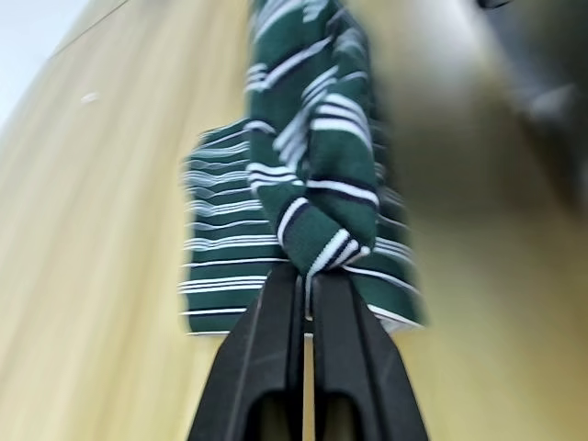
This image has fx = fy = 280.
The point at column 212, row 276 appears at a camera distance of 197mm.
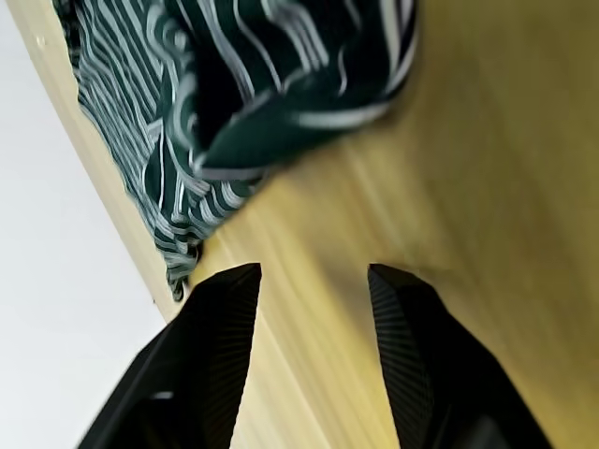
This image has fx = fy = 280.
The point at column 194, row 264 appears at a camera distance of 274mm.
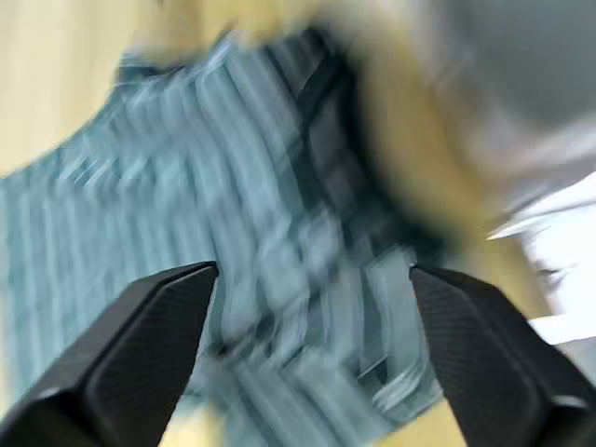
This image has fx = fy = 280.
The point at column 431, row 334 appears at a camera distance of 83mm.
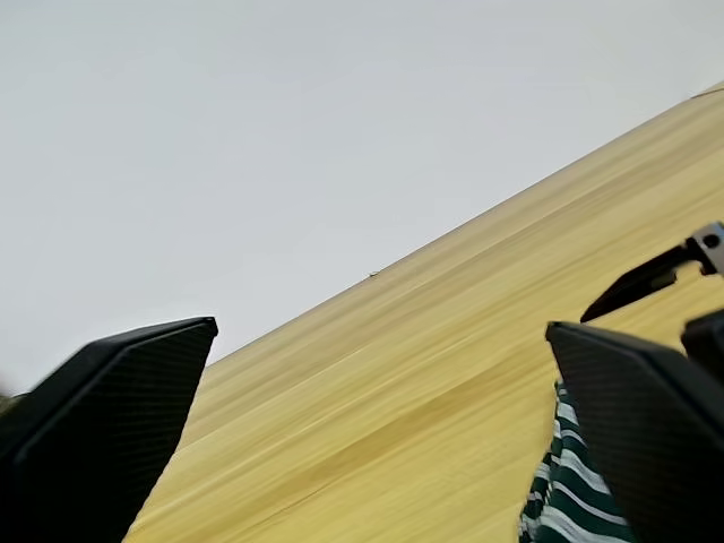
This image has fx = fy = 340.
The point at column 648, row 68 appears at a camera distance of 701mm.
